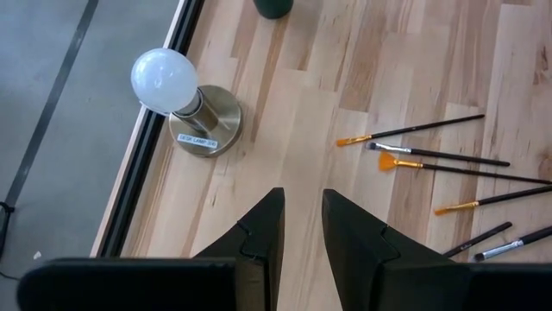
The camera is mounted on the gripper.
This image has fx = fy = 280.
Align with the thin paintbrush seen at 390,162: left or right? -> right
For alignment with the brush seen at 346,142, is a left correction of the hand required? -> no
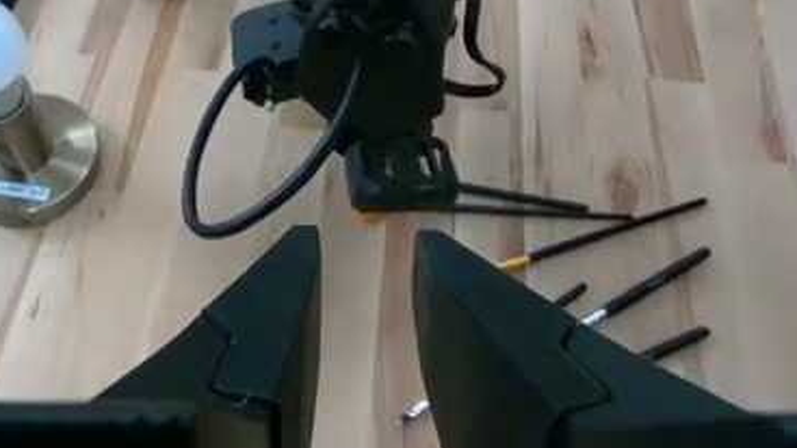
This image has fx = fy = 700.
Align with the white ball lamp seen at 22,163: left or right? -> left
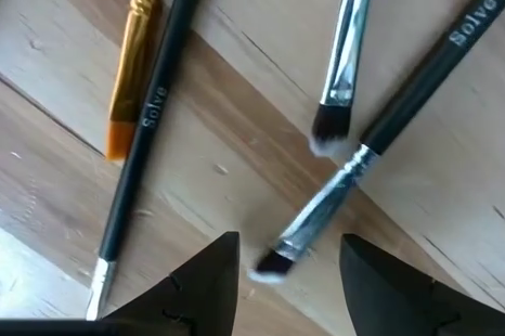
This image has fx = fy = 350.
Align with the orange-handled brush seen at 136,50: left or right? -> left
